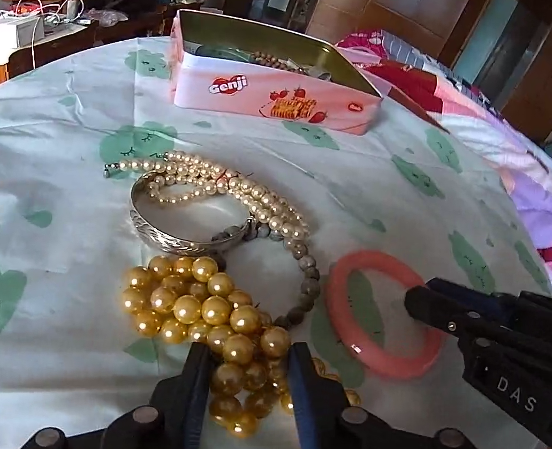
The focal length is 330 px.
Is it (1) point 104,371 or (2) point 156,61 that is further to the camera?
(2) point 156,61

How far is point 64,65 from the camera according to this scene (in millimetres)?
237

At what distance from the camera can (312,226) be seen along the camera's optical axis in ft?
0.64

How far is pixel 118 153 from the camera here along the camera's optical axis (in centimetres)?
18.2

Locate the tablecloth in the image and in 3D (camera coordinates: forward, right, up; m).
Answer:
[28,197], at (0.132, -0.123, 0.018)

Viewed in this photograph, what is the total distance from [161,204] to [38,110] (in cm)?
13.0

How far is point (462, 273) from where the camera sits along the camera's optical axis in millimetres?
223

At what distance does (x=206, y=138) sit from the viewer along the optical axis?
22.4 cm

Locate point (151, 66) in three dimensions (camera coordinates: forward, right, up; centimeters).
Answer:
(28.3, -11.7, 16.0)

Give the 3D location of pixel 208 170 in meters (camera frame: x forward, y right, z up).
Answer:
(0.179, -0.037, 0.031)

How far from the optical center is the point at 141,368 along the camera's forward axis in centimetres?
10.2

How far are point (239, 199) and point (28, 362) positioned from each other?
128mm

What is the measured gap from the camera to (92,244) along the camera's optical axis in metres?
0.13

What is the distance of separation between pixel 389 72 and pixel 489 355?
3.035 feet

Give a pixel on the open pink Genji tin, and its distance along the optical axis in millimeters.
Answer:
(270,99), 269 millimeters

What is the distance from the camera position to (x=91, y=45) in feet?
3.50

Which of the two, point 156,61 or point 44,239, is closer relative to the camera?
point 44,239

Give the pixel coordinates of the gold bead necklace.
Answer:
(213, 321)

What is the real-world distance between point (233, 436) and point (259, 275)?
0.255 ft
